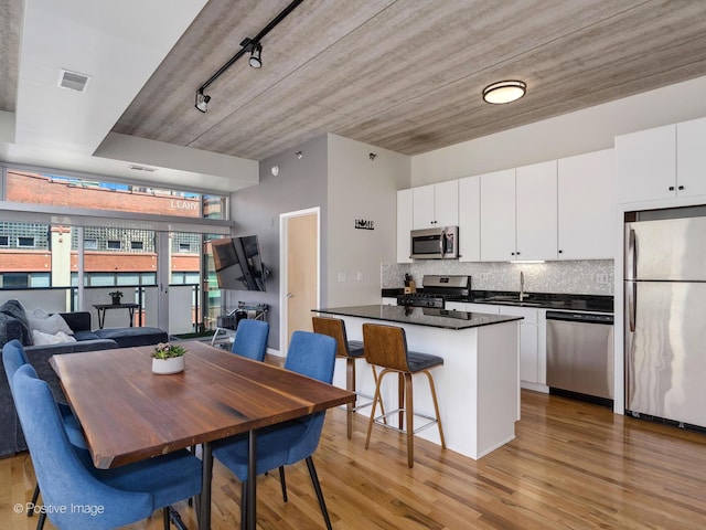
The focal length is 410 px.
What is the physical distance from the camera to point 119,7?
85.9 inches

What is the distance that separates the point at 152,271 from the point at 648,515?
22.0ft

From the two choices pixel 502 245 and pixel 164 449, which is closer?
pixel 164 449

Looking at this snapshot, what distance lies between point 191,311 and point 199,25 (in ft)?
16.8

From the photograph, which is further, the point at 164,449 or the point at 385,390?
the point at 385,390

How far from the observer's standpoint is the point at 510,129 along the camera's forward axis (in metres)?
5.12

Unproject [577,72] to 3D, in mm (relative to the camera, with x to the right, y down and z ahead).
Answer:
(1976, -1694, 3633)

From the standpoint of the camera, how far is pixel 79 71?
290cm

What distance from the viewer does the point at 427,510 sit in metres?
2.20

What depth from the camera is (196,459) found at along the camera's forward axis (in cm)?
176

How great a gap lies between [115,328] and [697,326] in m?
6.70

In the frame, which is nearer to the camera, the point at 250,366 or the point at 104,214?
the point at 250,366

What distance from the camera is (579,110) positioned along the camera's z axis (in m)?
4.51

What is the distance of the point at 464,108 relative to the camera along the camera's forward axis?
447 cm

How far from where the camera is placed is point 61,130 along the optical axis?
4164mm

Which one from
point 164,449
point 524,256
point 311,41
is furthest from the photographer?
point 524,256

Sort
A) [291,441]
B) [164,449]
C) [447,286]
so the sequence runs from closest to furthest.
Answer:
[164,449], [291,441], [447,286]

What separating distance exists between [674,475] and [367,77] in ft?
12.3

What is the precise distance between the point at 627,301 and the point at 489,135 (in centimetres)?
269

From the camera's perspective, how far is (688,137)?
3.36 meters

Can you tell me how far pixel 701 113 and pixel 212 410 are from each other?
15.5 feet

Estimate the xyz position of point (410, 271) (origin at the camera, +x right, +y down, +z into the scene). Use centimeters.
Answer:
(87, 9, 617)

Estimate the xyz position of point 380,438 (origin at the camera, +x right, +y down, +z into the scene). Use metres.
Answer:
(0.21, 1.33, 3.16)
